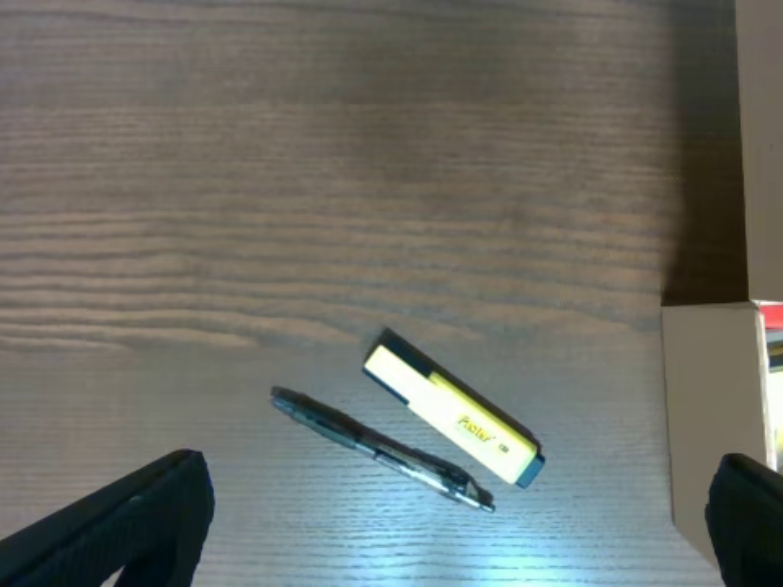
Along the gripper's pointing direction, how far is the fingertip plane from the black pen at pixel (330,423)?
16.8 cm
Relative to the gripper, how far over to the left or right is the black pen?
left 7.1 cm
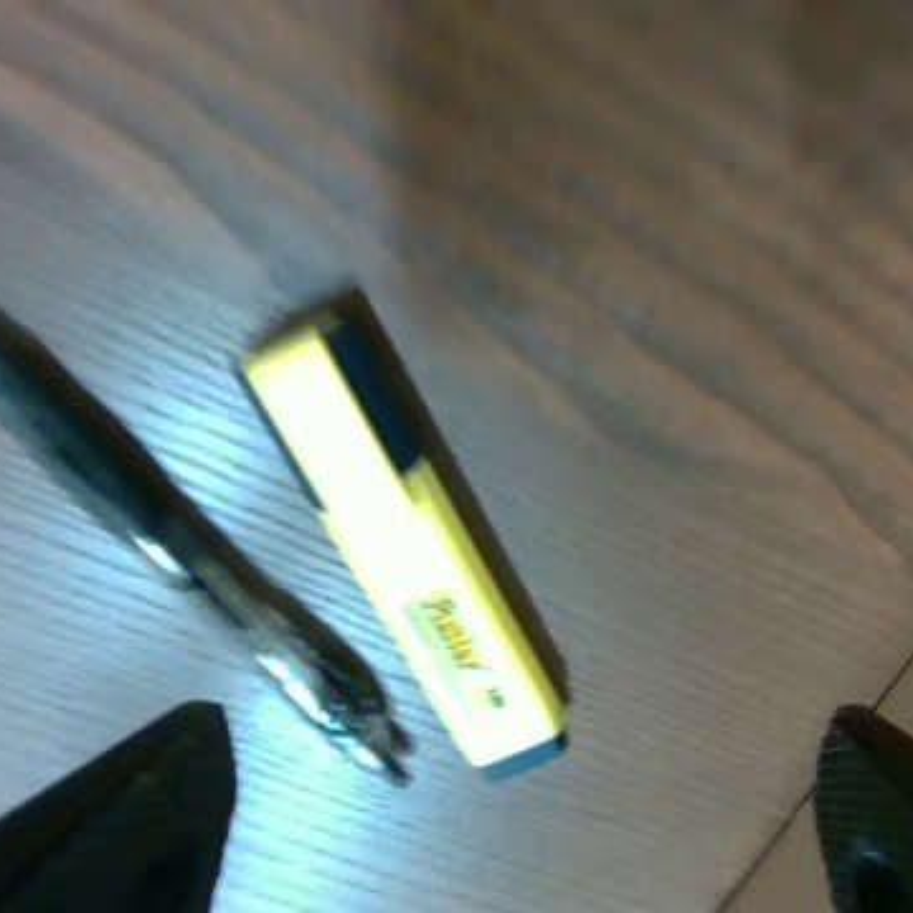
Along the gripper's pointing direction, how far is the fingertip plane from the black pen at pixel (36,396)?
7.5 cm
Relative to the gripper, how far over to the left or right is the black pen?
left 9.2 cm
